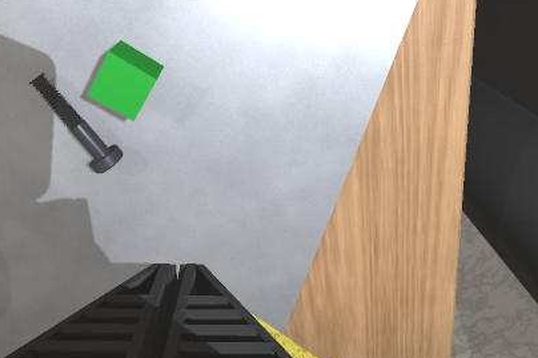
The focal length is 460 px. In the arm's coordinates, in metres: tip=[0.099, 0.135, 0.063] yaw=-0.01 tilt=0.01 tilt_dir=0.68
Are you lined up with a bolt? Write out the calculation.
Bolt: at (79, 128)
Spot straight below the gripper: (212, 80)
Offset right in the picture ≈ -0.056 m
Offset up in the picture ≈ -0.019 m
Picture right, in the arm's axes = (cos(yaw), sin(yaw)) = (cos(-0.01), sin(-0.01)) = (1.000, -0.010)
Picture up, in the arm's axes = (-sin(yaw), cos(yaw)) = (0.010, 1.000)
Move = offset right × picture right + offset up × picture up = -0.056 × (1.000, -0.010) + (-0.019) × (0.010, 1.000) = (-0.056, -0.018) m
Goal = tip + move = (0.099, 0.135) + (-0.056, -0.018) = (0.043, 0.117) m
Length of the move = √((-0.056)² + (-0.018)²) = 0.059 m
Lined up (within 0.02 m)? 0.059 ≥ 0.02, so no
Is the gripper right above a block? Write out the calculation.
Block: at (125, 80)
Spot straight below the gripper: (212, 80)
Offset right in the picture ≈ -0.032 m
Offset up in the picture ≈ 0.005 m
Picture right, in the arm's axes = (cos(yaw), sin(yaw)) = (cos(-0.01), sin(-0.01)) = (1.000, -0.010)
Picture up, in the arm's axes = (-sin(yaw), cos(yaw)) = (0.010, 1.000)
Move = offset right × picture right + offset up × picture up = -0.032 × (1.000, -0.010) + 0.005 × (0.010, 1.000) = (-0.032, 0.005) m
Goal = tip + move = (0.099, 0.135) + (-0.032, 0.005) = (0.067, 0.140) m
Length of the move = √((-0.032)² + 0.005²) = 0.032 m
Lined up (within 0.02 m)? 0.032 ≥ 0.02, so no
